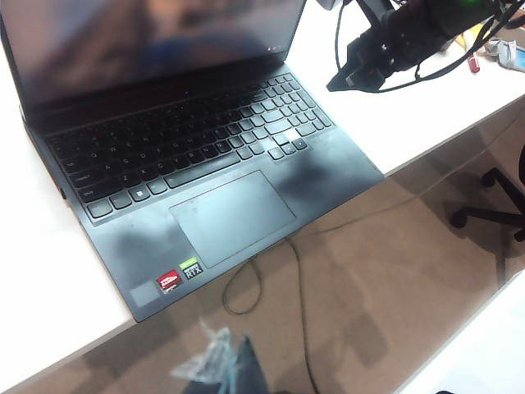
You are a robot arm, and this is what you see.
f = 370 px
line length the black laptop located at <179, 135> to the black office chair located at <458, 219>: 150 cm
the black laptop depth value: 43 cm
